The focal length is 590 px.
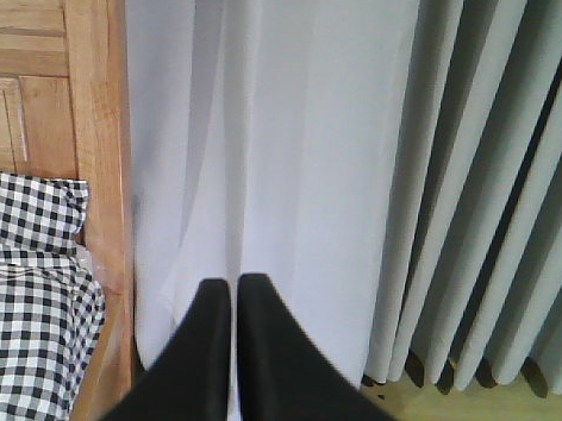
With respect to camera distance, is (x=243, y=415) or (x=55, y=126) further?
(x=55, y=126)

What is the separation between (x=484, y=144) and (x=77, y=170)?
0.693 meters

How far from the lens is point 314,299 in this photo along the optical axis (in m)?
1.003

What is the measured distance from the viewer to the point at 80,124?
2.440 feet

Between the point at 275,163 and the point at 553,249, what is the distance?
591 mm

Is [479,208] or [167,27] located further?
[479,208]

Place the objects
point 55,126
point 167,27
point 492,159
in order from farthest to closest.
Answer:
1. point 492,159
2. point 167,27
3. point 55,126

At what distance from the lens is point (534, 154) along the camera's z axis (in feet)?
3.405

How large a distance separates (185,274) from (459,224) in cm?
52.6

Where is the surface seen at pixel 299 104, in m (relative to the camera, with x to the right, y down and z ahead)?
(0.027, -0.155, 0.857)

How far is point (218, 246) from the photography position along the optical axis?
3.079 feet

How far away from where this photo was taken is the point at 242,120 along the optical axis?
814 millimetres

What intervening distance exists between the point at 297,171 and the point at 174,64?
0.245 m

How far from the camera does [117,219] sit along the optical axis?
82.5 cm

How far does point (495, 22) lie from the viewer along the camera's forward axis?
0.895 meters

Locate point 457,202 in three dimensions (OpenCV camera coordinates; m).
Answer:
(0.322, -0.016, 1.120)

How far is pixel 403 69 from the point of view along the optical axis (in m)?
0.835

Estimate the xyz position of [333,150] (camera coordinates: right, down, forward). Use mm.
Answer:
(79, -90, 891)

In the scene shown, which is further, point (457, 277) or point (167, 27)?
point (457, 277)

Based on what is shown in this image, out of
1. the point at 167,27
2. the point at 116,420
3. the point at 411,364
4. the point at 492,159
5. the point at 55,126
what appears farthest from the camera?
the point at 411,364

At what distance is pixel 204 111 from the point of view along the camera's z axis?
873mm

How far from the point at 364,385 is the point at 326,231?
0.529m

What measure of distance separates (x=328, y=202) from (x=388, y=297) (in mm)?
322
